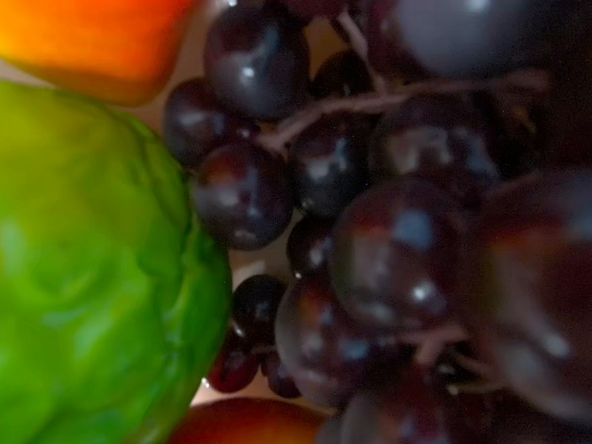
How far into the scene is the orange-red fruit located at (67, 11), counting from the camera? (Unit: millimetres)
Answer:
The orange-red fruit located at (67, 11) sits about 48 mm away.
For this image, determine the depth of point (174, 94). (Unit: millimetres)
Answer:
Somewhere near 66 mm.
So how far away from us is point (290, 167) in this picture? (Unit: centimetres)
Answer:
Roughly 6.2 cm.
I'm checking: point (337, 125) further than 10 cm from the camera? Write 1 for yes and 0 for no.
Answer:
0
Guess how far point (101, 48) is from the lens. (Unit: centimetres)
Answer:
I'd estimate 5.3 cm.
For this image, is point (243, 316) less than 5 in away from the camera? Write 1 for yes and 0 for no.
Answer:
1
